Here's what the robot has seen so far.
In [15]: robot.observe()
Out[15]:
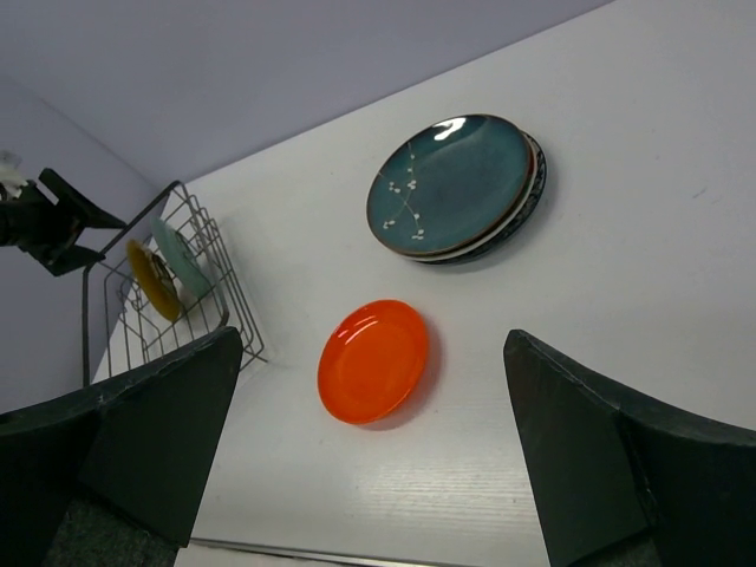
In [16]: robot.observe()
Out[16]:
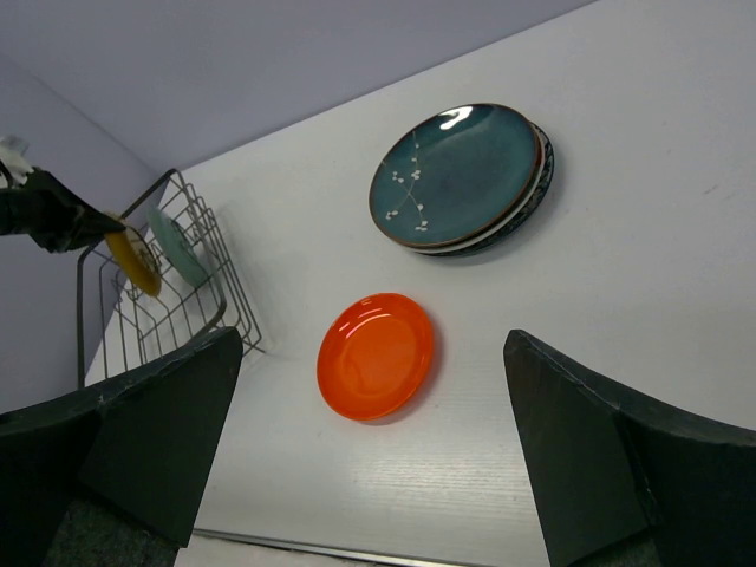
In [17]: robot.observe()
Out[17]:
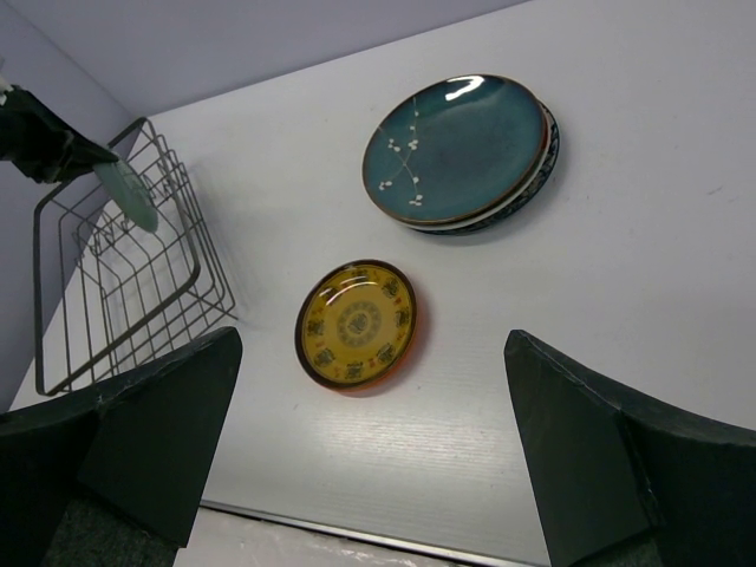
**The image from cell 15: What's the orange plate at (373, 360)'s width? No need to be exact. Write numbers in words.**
six inches

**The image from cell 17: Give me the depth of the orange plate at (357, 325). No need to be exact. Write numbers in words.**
twenty-one inches

